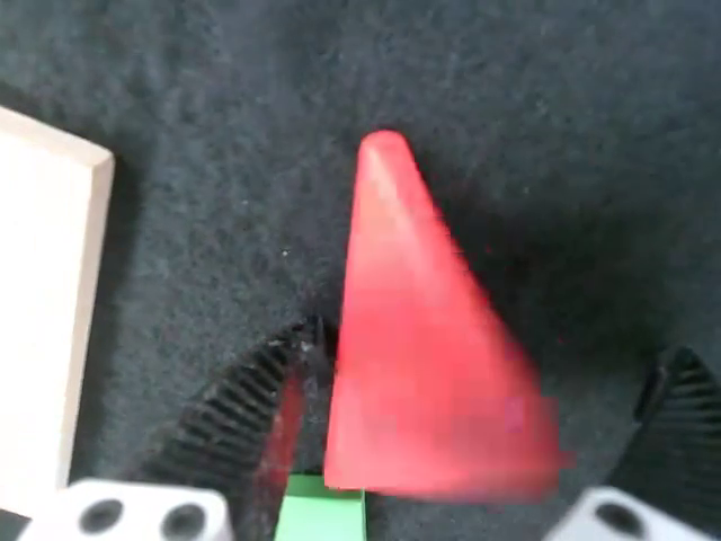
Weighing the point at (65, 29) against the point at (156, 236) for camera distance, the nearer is the point at (65, 29).
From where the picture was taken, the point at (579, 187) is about 3.6 inches away.
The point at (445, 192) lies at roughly 3.7 inches from the camera.
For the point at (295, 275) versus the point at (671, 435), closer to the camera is the point at (671, 435).
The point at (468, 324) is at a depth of 3.9 inches.
